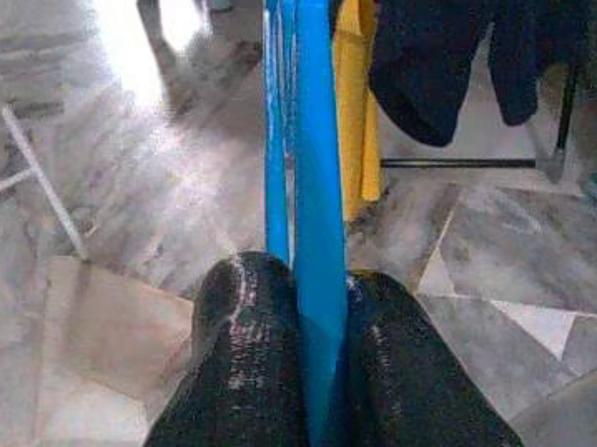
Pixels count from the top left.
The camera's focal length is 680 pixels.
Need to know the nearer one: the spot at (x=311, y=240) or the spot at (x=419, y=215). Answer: The spot at (x=311, y=240)
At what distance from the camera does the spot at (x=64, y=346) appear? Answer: 106.6 cm
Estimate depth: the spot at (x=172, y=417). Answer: 6.5 cm
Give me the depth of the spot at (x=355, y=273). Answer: 8.7 cm
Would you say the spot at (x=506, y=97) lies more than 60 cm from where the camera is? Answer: Yep
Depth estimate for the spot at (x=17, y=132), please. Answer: 115.2 cm
